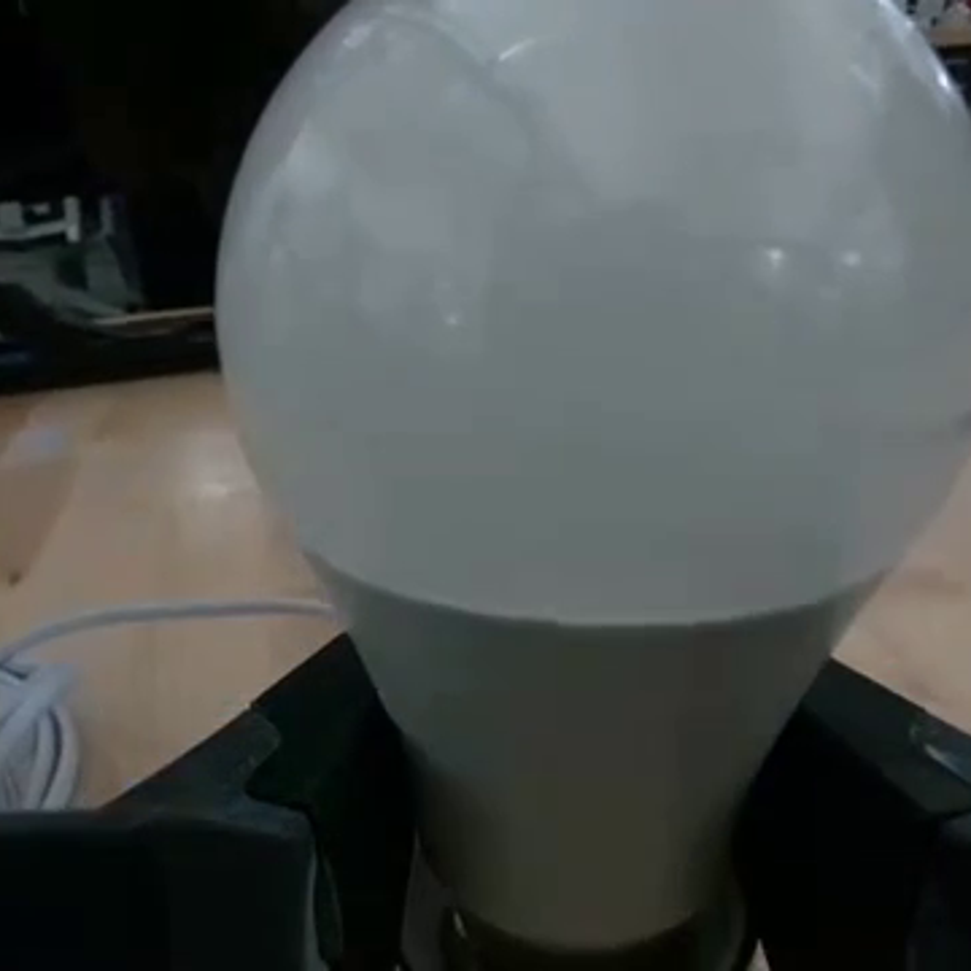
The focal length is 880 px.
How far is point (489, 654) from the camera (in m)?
0.063
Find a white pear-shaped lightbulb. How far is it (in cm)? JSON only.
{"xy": [613, 325], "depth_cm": 5.5}
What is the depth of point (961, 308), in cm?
6.0
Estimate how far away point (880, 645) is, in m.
0.253
